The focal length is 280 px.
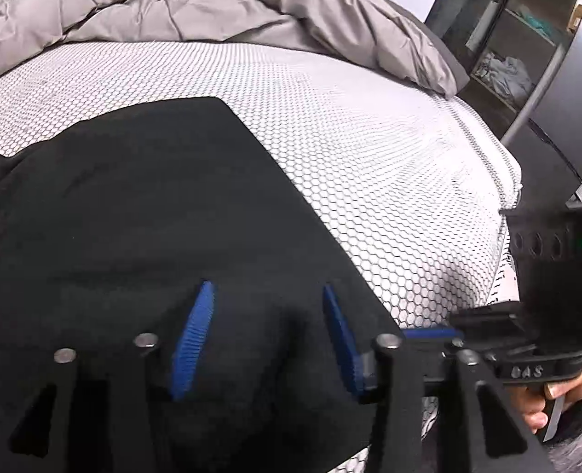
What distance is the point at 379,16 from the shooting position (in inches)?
20.54

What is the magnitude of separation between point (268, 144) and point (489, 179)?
0.47 meters

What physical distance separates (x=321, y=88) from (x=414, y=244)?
1.056 ft

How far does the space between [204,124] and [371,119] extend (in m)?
0.29

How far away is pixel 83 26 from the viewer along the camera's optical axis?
0.999ft

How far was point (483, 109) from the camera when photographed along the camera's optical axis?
1334 millimetres

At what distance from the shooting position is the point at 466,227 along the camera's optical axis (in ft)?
1.08

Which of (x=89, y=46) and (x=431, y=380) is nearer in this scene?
(x=431, y=380)

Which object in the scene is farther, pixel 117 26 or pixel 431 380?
pixel 117 26

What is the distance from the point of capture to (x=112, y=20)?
33.1 centimetres

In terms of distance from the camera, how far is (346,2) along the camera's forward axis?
0.49m

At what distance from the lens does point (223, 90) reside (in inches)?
13.32

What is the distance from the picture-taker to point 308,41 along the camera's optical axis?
0.56 metres

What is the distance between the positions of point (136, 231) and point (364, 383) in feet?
0.50

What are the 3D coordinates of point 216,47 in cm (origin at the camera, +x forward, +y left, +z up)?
(43.9, 13.6, 35.8)

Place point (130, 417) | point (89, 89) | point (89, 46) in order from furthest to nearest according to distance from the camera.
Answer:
point (89, 46) → point (89, 89) → point (130, 417)

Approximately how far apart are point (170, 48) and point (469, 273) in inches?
22.51

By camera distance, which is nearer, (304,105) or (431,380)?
(431,380)

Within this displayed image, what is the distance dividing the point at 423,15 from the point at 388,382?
7.031ft

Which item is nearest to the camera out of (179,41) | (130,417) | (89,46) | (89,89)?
(130,417)

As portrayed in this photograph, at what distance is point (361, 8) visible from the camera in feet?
1.64

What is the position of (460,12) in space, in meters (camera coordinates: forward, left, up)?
(1.149, -1.157, 1.401)

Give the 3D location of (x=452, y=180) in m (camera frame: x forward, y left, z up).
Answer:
(0.398, -0.261, 0.085)
